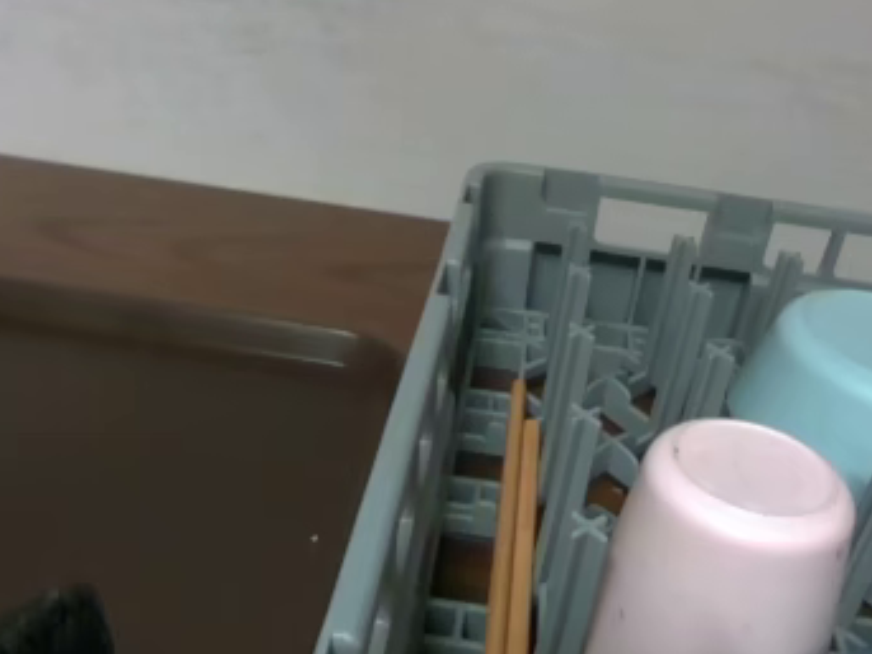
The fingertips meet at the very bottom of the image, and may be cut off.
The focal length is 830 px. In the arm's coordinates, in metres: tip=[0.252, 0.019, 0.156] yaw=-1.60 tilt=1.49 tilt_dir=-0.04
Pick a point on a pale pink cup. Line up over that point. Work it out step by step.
Pale pink cup: pixel (723, 578)
Going straight down, the gripper lands: below the image
Gap right in the image ≈ 0.063 m
Gap up in the image ≈ 0.086 m
Image right, in the arm's axes = (cos(yaw), sin(yaw)) = (cos(-1.60), sin(-1.60)) = (-0.029, -1.000)
Image up, in the arm's axes = (-sin(yaw), cos(yaw)) = (1.000, -0.029)
Move = gap right × image right + gap up × image up = 0.063 × (-0.029, -1.000) + 0.086 × (1.000, -0.029) = (0.084, -0.065) m
New position = tip + move = (0.252, 0.019) + (0.084, -0.065) = (0.336, -0.046) m
Length of the move = √(0.084² + (-0.065)²) = 0.106 m
Lined up before the move (within 0.02 m)? 0.106 ≥ 0.02, so no
